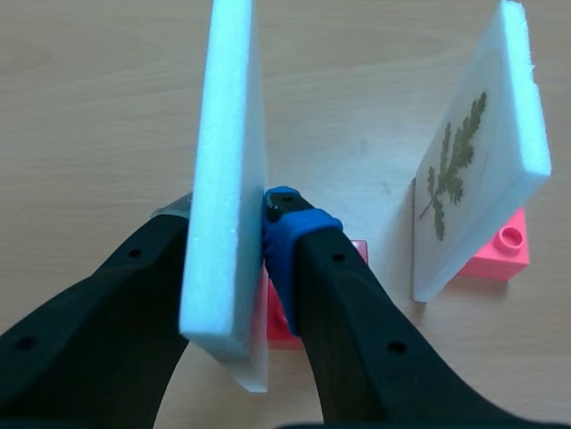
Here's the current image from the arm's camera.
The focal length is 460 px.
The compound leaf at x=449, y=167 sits 5.6 inches from the camera.
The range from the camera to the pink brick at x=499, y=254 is 6.4 inches.
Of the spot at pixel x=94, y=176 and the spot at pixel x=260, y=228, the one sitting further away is the spot at pixel x=94, y=176.
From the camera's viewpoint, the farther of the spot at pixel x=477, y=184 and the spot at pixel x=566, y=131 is the spot at pixel x=566, y=131.
